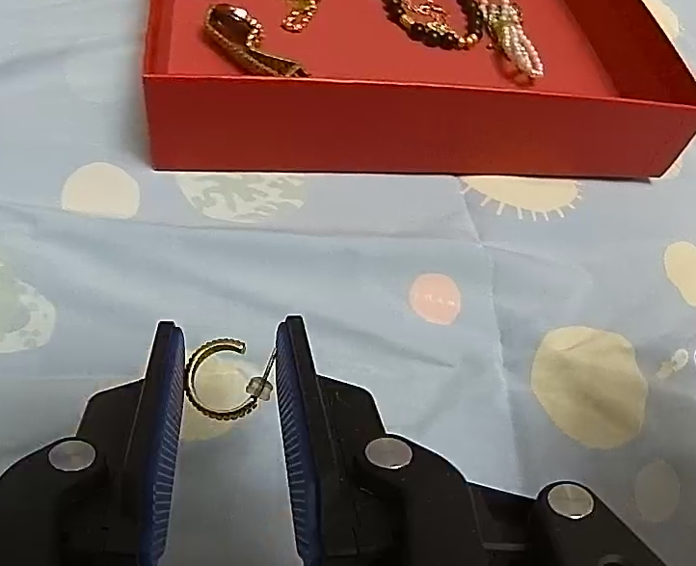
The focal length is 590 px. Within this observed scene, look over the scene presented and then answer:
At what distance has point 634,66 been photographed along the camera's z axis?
273mm

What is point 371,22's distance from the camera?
28.1cm

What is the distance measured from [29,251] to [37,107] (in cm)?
7.1

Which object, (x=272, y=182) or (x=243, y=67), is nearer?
(x=272, y=182)

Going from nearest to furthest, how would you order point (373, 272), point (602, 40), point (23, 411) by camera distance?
point (23, 411) → point (373, 272) → point (602, 40)

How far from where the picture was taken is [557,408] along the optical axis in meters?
0.203

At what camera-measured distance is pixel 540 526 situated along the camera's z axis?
74mm

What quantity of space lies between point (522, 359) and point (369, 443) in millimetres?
139

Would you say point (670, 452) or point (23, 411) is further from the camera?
point (670, 452)

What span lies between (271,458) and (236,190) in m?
0.099

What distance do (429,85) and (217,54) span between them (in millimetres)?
108

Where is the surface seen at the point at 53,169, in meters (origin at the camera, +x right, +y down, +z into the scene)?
(-0.111, -0.041, 0.203)

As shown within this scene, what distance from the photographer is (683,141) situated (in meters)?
0.241

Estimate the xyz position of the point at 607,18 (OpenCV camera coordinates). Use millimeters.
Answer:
(152, -138, 289)

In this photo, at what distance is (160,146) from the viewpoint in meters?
0.202

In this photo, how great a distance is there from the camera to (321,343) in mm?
196

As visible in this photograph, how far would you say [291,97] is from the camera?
0.621 ft

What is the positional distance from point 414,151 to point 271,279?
2.91 inches

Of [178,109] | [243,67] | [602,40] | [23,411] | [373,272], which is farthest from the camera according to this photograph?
[602,40]

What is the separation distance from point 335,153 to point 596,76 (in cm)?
17.3

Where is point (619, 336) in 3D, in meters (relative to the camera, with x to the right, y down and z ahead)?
(0.110, 0.024, 0.224)

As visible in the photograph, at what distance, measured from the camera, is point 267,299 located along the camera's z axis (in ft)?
0.654

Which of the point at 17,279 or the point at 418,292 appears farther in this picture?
the point at 418,292
